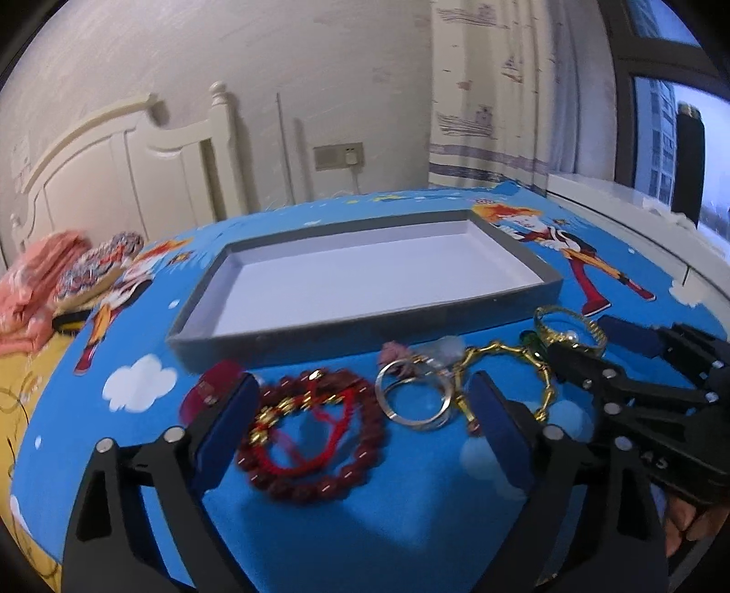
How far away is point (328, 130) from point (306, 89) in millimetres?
177

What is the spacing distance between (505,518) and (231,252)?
335 mm

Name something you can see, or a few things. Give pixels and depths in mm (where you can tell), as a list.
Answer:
- red bead bracelet [315, 438]
- bangle [570, 326]
- gold chain [507, 360]
- silver ring [413, 397]
- empty grey tray [520, 255]: 231 mm
- dark red disc [210, 388]: 135 mm

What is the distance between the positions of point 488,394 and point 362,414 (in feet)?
0.215

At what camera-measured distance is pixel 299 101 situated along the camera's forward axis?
77.1 cm

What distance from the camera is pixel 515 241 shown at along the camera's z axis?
0.783 ft

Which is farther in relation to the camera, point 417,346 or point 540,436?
point 417,346

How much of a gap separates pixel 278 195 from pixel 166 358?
0.875 metres

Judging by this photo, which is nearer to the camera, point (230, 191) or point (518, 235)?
point (518, 235)

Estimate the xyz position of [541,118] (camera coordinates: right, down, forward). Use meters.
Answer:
(0.361, -0.370, 0.399)

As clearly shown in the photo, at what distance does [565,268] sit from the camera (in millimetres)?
253

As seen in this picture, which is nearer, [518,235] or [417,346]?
[417,346]

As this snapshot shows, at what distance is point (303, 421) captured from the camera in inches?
5.56

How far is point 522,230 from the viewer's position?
1.136ft

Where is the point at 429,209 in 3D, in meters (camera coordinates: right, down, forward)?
(0.108, -0.150, 0.439)

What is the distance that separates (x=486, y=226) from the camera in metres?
0.284

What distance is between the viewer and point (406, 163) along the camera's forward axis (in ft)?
3.141

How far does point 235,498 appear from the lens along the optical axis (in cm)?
10.1
